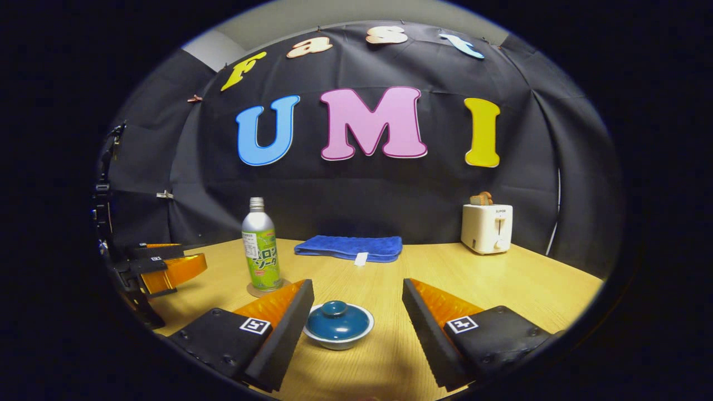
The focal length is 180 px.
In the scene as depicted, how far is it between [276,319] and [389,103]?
2.230 ft

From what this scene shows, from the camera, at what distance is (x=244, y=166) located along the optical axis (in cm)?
66.1

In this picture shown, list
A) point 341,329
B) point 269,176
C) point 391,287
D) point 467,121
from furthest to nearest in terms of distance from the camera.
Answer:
point 269,176 → point 467,121 → point 391,287 → point 341,329

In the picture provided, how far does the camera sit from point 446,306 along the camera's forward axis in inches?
3.48

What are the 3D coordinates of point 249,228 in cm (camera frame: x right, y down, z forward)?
(-18.2, 4.5, 25.9)

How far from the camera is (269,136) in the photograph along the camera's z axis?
23.91 inches

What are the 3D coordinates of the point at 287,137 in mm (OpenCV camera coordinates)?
(-267, -294, 600)

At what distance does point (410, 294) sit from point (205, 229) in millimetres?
1028

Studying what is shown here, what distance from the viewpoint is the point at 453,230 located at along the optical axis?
2.071 feet

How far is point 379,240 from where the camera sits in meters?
0.641

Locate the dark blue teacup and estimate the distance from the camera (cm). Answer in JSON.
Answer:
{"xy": [338, 324], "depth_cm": 13.7}

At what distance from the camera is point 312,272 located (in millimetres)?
415

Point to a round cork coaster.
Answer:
(266, 289)

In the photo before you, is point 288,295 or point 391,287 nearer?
point 288,295

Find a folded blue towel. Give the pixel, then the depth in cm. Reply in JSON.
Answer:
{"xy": [351, 247], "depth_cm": 58.5}

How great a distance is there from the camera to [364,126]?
564 mm

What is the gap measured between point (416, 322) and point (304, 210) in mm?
650

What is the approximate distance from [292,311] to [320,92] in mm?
738

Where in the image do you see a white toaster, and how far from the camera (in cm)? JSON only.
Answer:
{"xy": [486, 228], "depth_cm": 43.1}

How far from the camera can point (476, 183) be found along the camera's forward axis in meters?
0.566

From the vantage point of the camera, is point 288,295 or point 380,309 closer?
point 288,295
